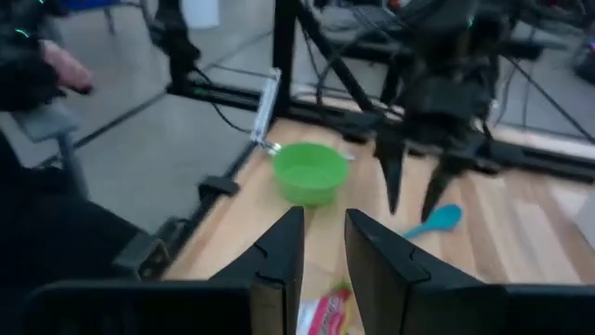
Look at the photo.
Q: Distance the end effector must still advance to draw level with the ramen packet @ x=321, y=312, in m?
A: approximately 0.084 metres
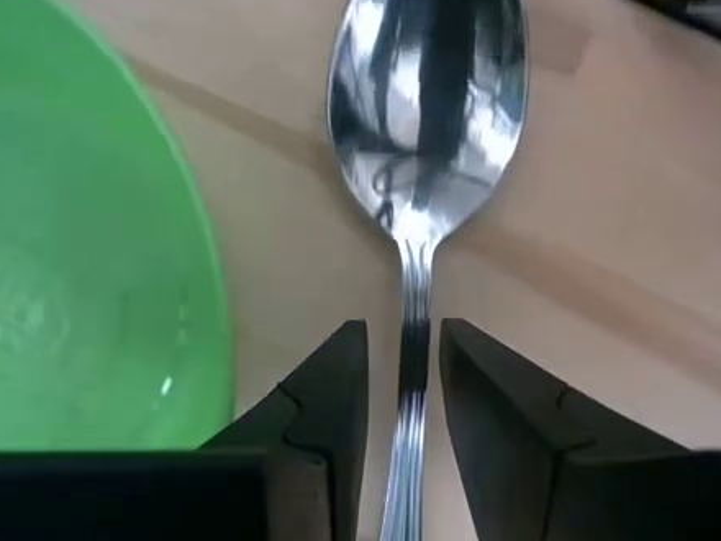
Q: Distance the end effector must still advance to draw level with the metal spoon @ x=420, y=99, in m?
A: approximately 0.013 metres
